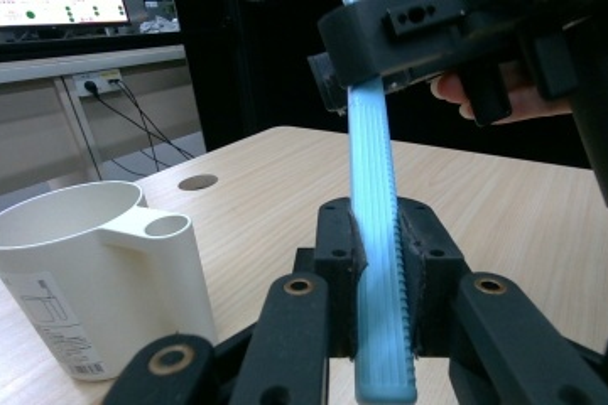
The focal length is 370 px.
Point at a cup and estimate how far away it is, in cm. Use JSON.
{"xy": [93, 255], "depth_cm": 17.7}
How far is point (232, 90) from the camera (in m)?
1.433
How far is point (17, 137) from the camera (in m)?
1.245
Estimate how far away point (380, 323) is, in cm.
8.1
